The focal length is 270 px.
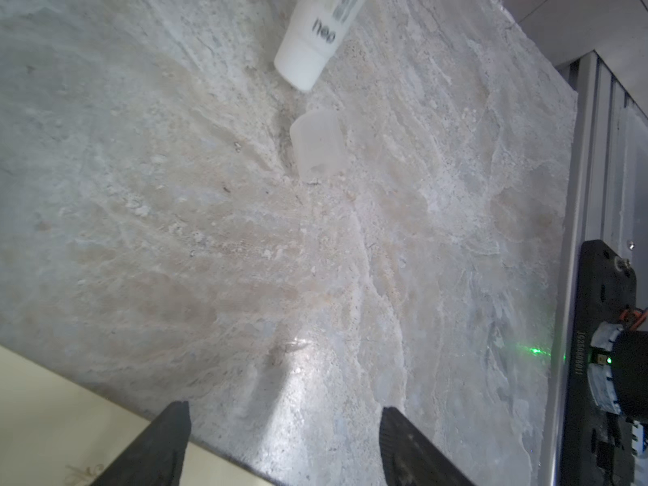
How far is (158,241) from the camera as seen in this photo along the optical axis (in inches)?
4.38

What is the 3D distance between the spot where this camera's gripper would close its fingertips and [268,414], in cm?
4.0

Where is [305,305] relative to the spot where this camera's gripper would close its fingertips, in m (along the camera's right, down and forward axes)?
(0.004, -0.025, 0.052)

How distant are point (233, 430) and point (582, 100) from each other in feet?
1.438

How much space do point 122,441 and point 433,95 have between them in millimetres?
267

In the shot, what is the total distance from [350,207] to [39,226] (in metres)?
0.146

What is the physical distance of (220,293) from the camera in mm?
121

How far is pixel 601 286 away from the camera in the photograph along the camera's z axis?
0.264 m

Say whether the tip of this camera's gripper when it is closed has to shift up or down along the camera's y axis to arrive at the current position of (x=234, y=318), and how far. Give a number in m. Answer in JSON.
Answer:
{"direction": "up", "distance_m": 0.022}

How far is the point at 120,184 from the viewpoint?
108 millimetres

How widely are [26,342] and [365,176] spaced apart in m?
0.177

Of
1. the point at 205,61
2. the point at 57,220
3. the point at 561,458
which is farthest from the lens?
the point at 561,458

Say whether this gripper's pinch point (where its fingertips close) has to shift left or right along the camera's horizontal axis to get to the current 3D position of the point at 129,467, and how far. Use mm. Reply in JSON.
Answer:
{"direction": "left", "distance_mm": 29}

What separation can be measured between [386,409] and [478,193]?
0.187 metres

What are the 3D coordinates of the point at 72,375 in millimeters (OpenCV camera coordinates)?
(-96, 47, 88)

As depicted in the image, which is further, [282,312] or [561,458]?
[561,458]

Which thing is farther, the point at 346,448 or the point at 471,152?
the point at 471,152

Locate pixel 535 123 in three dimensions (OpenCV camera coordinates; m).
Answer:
(0.190, -0.101, 0.287)

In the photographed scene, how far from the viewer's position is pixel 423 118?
0.696 ft

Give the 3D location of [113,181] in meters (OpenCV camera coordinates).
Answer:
(-0.091, -0.025, 0.107)

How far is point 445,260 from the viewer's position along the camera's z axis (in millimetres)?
200

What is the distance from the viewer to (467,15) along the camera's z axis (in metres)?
0.261

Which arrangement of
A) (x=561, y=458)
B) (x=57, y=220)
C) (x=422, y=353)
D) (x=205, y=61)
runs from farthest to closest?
(x=561, y=458) → (x=422, y=353) → (x=205, y=61) → (x=57, y=220)

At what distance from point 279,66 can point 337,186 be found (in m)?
0.066

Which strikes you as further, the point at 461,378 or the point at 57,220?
the point at 461,378

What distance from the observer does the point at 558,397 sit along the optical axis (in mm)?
230

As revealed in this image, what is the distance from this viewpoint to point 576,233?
280 millimetres
